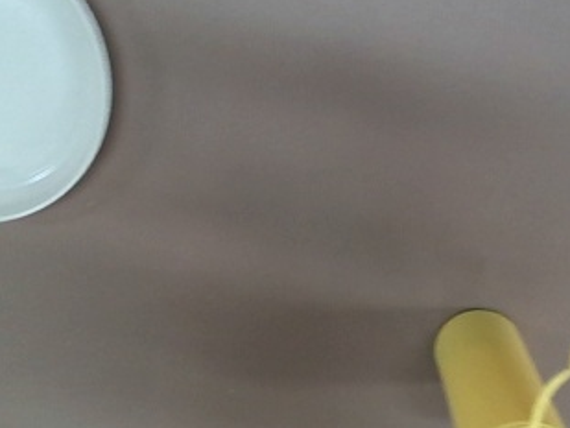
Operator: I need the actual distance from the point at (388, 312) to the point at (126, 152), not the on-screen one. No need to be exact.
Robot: ~22 centimeters.
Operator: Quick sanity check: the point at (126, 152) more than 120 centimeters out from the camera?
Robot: Nope.
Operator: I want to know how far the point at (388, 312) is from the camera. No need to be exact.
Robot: ~53 centimeters.
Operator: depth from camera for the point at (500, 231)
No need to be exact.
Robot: ~51 centimeters.
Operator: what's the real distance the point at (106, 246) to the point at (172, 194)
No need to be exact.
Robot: ~7 centimeters.
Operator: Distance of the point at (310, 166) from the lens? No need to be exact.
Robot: ~50 centimeters.
